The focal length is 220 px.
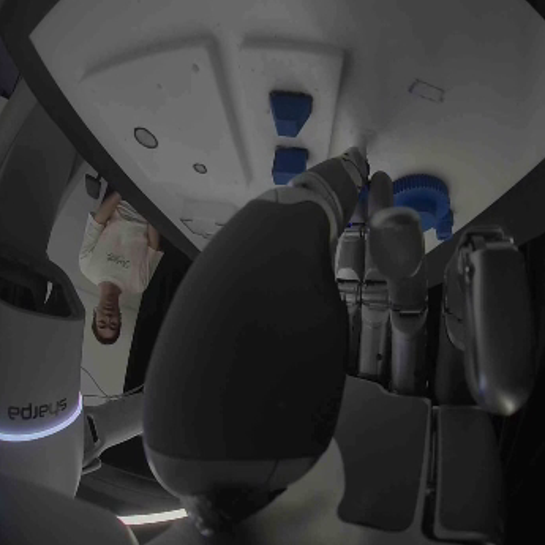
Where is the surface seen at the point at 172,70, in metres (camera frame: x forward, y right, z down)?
(0.095, -0.062, -0.089)

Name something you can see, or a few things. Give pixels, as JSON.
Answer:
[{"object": "ring", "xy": [420, 199]}]

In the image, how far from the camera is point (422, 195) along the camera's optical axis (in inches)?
5.11

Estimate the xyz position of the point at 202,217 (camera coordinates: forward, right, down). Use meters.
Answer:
(0.242, -0.082, -0.050)

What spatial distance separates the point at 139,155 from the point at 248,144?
0.11 m

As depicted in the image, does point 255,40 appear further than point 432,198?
No

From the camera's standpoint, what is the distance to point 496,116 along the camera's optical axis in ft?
0.21

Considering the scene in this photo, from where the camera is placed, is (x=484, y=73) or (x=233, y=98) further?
(x=233, y=98)

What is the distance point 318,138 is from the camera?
0.12 m

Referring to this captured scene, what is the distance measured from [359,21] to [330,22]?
0.01 m

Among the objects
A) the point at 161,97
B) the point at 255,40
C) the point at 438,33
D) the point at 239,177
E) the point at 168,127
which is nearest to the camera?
the point at 438,33

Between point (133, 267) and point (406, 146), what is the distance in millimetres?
1336

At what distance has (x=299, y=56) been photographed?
79 mm

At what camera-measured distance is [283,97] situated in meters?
0.10

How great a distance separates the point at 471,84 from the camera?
2.33 inches

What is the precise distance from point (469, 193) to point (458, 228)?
0.185ft

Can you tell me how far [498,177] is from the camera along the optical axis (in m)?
0.10

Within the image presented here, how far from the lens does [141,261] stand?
1.13 m
